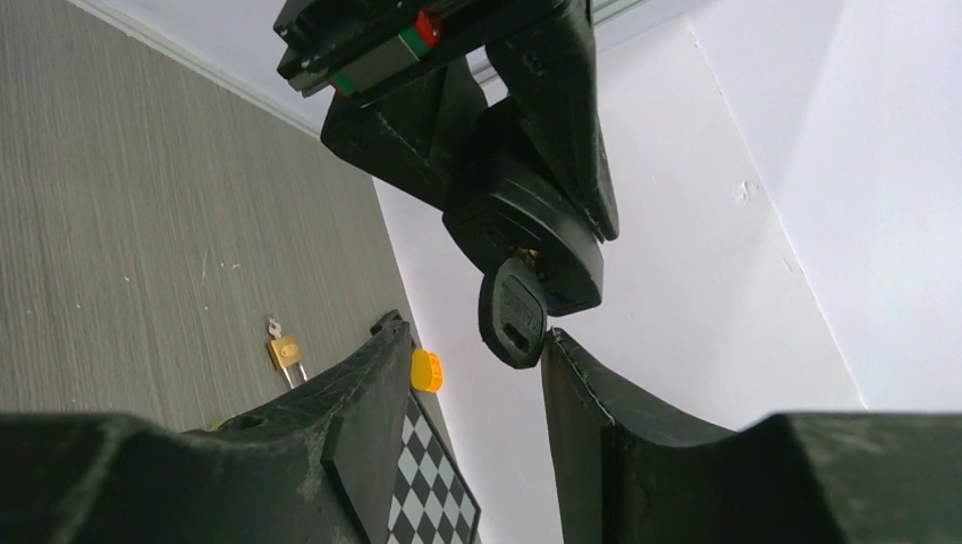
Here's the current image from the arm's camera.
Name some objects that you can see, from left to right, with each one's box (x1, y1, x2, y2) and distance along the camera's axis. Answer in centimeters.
- brass padlock: [267, 318, 307, 389], 50.3 cm
- black and white checkerboard: [388, 394, 480, 544], 63.1 cm

